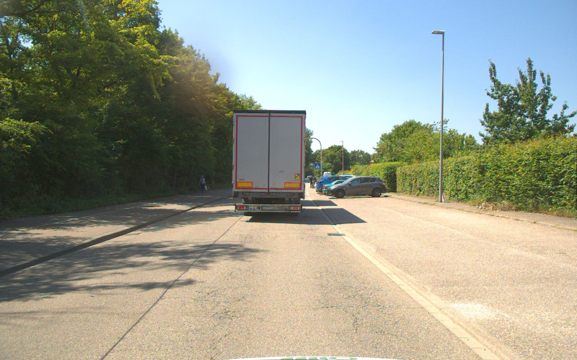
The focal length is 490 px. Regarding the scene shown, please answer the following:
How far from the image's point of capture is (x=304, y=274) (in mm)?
7789

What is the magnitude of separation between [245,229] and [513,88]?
1605 centimetres

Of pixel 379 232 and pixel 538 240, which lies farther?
pixel 379 232

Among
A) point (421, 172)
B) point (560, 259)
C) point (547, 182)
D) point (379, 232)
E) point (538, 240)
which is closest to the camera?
point (560, 259)

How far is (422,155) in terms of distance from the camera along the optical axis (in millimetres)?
36071

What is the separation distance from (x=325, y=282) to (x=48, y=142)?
17.3 m

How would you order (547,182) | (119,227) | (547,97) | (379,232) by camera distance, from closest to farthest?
(379,232) → (119,227) → (547,182) → (547,97)

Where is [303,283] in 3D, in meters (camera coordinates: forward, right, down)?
(7.04, 0.16, 1.48)

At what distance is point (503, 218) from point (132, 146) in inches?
898

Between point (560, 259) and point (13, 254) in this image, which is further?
point (13, 254)

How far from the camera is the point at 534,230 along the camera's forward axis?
41.5ft

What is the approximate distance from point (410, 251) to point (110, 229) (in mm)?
9066

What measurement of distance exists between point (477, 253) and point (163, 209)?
1731 centimetres

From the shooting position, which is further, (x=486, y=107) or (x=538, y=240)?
(x=486, y=107)

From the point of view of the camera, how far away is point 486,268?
801cm

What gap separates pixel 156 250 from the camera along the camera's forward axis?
10363 millimetres

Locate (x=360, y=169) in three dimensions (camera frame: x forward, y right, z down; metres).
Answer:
(61.92, 8.61, -0.89)

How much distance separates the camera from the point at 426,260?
9.00 meters

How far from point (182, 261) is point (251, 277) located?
2.07 metres

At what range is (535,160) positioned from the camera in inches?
645

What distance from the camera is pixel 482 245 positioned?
10.6 metres

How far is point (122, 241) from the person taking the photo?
12555 millimetres

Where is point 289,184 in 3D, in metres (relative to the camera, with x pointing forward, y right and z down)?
(16.61, -0.12, 0.23)
